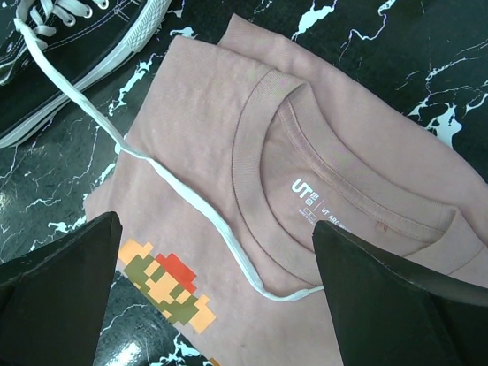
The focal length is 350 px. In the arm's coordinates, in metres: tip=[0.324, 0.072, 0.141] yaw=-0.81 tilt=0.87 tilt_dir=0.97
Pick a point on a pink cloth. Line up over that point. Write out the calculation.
Pink cloth: pixel (287, 146)
Spot straight below the gripper: (252, 204)
Offset right in the image ≈ 0.027 m
Offset up in the image ≈ 0.044 m
Image right, in the arm's axes = (cos(yaw), sin(yaw)) = (cos(-0.81), sin(-0.81)) = (0.689, -0.724)
Image up, in the arm's axes = (-sin(yaw), cos(yaw)) = (0.724, 0.689)
Move = offset right · image right + offset up · image up = 0.027 · (0.689, -0.724) + 0.044 · (0.724, 0.689) = (0.050, 0.011) m
Goal = tip + move = (0.324, 0.072) + (0.050, 0.011) = (0.374, 0.083) m
Distance to move = √(0.050² + 0.011²) = 0.051 m
Lined up before the move (within 0.02 m)? 0.051 ≥ 0.02, so no
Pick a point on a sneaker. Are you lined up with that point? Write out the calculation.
Sneaker: pixel (88, 19)
Spot straight below the gripper: (252, 204)
Offset right in the image ≈ -0.124 m
Offset up in the image ≈ 0.145 m
Image right, in the arm's axes = (cos(yaw), sin(yaw)) = (cos(-0.81), sin(-0.81)) = (0.689, -0.724)
Image up, in the arm's axes = (-sin(yaw), cos(yaw)) = (0.724, 0.689)
Move = offset right · image right + offset up · image up = -0.124 · (0.689, -0.724) + 0.145 · (0.724, 0.689) = (0.020, 0.190) m
Goal = tip + move = (0.324, 0.072) + (0.020, 0.190) = (0.344, 0.262) m
Distance to move = √(0.020² + 0.190²) = 0.191 m
Lined up (within 0.02 m)? 0.191 ≥ 0.02, so no
